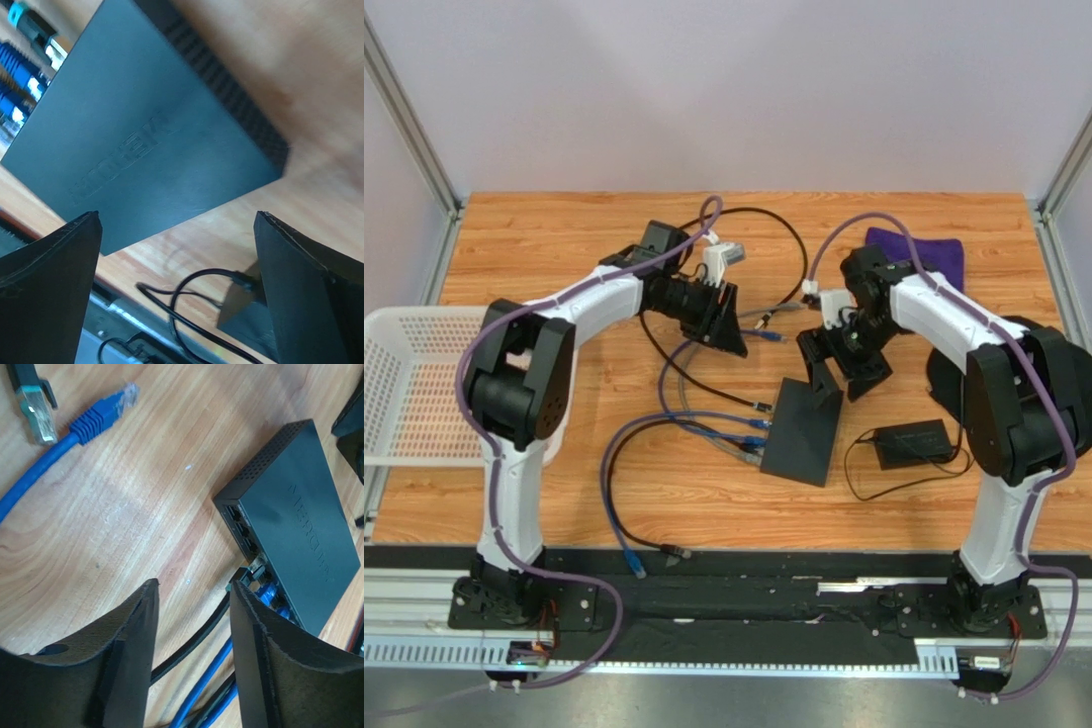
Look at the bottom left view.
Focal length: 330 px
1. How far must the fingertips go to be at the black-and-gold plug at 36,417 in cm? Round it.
10
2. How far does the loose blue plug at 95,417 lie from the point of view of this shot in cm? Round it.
16
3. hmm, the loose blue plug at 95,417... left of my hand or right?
left
